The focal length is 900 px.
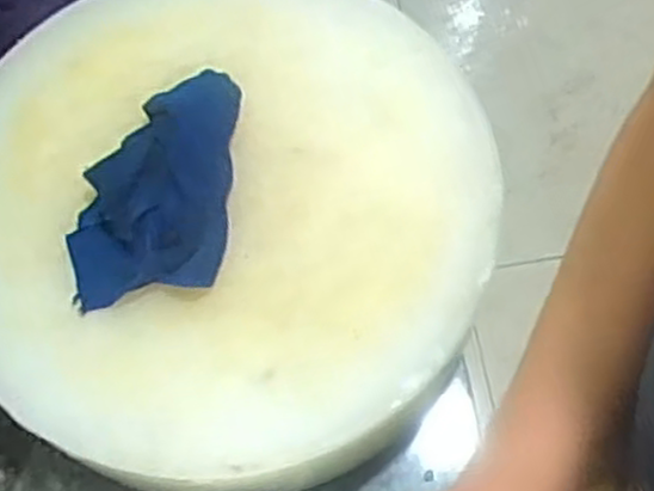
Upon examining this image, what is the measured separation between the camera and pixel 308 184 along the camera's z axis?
0.600 m

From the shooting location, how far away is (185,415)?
1.724 ft

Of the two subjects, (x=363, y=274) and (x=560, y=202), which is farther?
(x=560, y=202)

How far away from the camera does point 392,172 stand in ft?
1.976

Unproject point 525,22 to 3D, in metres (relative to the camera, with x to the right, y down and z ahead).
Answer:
(0.389, -0.437, 1.777)

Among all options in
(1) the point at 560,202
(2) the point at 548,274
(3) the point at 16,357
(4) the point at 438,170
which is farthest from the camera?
(1) the point at 560,202

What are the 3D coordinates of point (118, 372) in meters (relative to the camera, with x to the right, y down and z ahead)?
(-0.125, 0.076, 0.537)

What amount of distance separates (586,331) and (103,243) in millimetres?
301

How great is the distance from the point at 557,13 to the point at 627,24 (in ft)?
0.455

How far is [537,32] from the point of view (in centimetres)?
177.8

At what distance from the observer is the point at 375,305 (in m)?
0.563

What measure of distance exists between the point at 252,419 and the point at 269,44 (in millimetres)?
263

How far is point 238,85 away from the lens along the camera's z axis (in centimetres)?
60.7

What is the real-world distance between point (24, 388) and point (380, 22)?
1.124ft

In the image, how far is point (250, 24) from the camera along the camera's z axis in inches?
25.13

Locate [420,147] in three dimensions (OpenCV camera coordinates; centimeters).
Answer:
(6.3, -6.5, 60.6)

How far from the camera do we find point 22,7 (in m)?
0.743

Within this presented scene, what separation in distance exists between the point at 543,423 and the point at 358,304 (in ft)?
0.598

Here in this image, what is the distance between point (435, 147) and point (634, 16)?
1.372 meters

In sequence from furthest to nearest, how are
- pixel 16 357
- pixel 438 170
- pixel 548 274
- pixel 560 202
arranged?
pixel 560 202, pixel 548 274, pixel 438 170, pixel 16 357

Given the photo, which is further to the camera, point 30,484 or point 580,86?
point 580,86

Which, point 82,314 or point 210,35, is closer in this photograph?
point 82,314

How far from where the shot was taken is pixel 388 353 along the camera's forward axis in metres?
0.544
